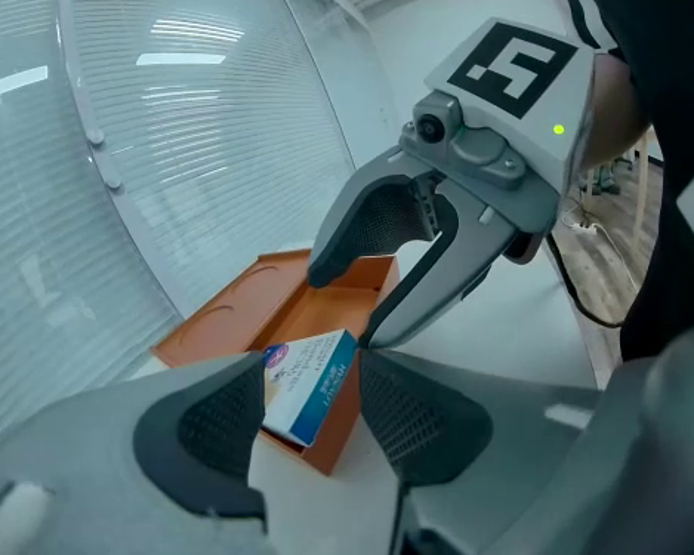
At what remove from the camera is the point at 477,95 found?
0.081 meters

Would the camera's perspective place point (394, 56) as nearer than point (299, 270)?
No

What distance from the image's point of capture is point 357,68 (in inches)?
51.85

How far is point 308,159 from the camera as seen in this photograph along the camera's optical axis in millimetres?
812

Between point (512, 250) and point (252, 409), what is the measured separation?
153 mm

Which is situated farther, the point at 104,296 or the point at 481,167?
the point at 104,296

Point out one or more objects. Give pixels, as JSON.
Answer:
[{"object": "bandage box", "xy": [312, 387]}]

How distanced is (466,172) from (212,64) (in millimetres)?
788

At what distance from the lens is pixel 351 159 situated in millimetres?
1117

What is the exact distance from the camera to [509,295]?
0.808 feet

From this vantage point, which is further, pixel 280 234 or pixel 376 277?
pixel 280 234

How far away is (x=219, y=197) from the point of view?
49.5cm

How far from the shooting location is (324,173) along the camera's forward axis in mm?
913

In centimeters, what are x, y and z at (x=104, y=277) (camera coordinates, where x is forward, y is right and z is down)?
(28.6, -46.8, 1.8)

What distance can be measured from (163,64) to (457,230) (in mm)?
739

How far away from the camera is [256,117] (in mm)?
574

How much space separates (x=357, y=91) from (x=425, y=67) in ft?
5.905

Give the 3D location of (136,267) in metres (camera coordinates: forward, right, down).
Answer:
(0.343, -0.434, -0.008)
